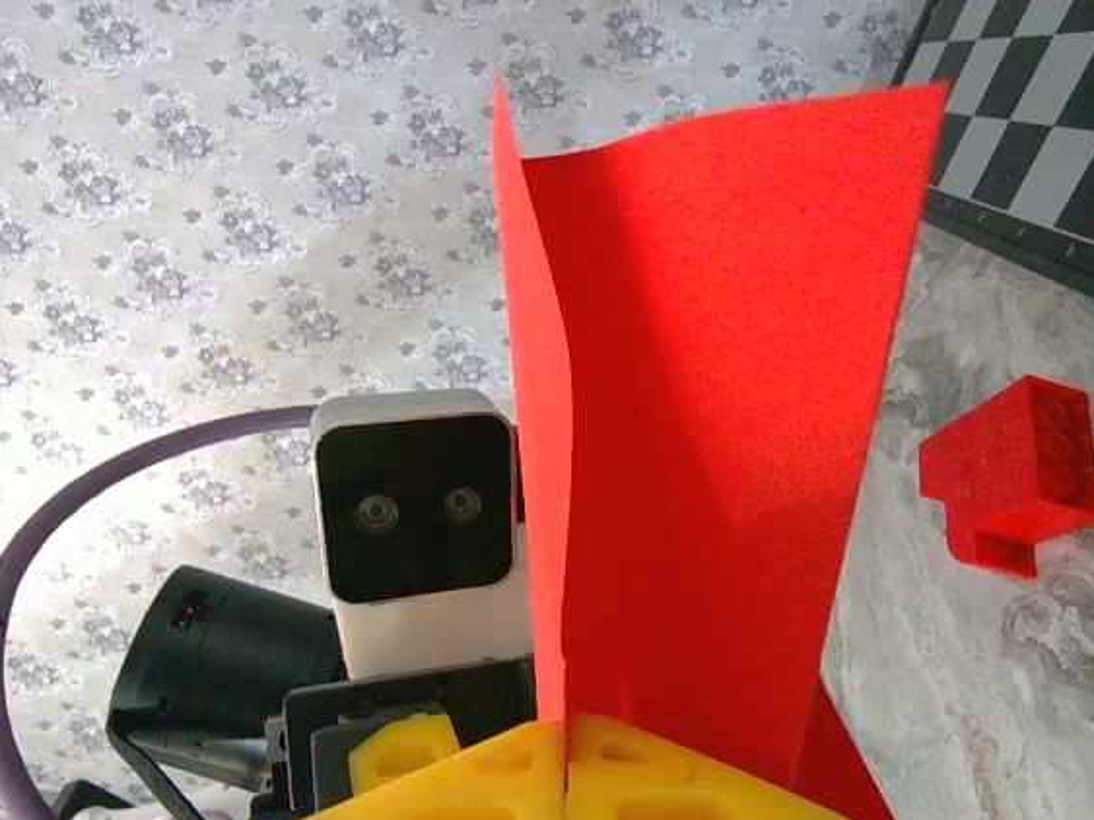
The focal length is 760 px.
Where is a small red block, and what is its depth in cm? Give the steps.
Location: (1007, 480)
Edges: (976, 406), (1058, 535)
Span in the image = √((1058 − 976)² + (535 − 406)²) = 153 px
Real span ≈ 7.1 cm
Depth = focal length × real span ÷ span in the image = 760 × 7.1 ÷ 153 = 35.3 cm
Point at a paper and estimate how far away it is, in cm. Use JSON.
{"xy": [712, 389], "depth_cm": 8.6}
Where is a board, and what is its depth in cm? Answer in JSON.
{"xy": [1061, 136], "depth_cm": 34.3}
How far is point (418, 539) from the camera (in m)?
0.169
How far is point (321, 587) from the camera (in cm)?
63.5
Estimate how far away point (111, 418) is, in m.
0.582
